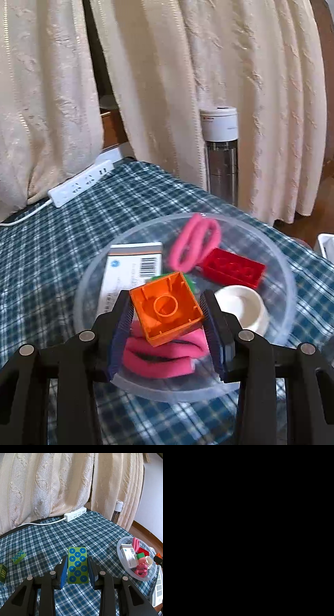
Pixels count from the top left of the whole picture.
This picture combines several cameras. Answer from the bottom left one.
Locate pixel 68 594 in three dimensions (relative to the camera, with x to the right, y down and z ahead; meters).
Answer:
(-0.032, 0.155, 0.153)

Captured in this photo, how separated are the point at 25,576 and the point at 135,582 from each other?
14.15 inches

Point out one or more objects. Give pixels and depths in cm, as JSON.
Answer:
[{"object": "smaller green dotted block", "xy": [18, 556], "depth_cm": 19.9}, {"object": "white power strip", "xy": [75, 514], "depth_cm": 45.2}, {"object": "bowl", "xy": [119, 548], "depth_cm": 26.6}]

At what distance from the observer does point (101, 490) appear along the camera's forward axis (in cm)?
53.3

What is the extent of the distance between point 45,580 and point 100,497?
0.649m

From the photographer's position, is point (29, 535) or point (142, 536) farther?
point (142, 536)

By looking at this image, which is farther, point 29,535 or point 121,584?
point 29,535

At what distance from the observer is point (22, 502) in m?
0.288

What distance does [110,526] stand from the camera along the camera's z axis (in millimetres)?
430

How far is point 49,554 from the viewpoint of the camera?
0.250m

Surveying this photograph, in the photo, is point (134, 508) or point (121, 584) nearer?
point (121, 584)

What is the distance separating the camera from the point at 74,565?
0.355ft

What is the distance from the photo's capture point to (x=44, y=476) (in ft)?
0.765

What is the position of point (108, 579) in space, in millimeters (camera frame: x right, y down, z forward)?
(28, 44, 64)

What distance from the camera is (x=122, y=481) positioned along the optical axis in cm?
63.2

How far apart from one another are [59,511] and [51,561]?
307mm

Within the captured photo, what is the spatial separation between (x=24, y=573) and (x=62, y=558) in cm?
14.0

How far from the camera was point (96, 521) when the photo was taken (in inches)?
18.23
